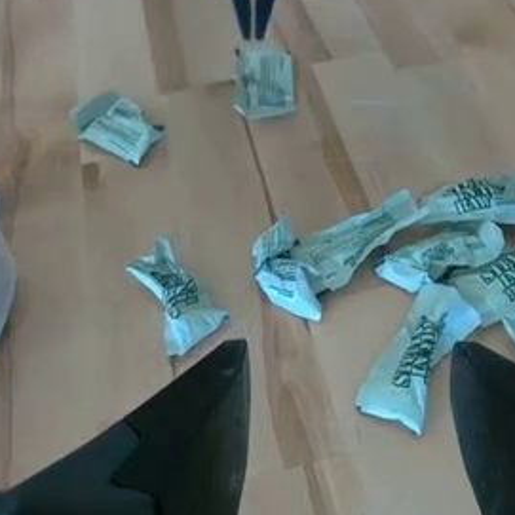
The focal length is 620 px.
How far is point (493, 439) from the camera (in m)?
0.09
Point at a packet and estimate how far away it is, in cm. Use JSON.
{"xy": [439, 322], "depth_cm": 23.6}
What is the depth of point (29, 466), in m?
0.22
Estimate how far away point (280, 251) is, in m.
0.26
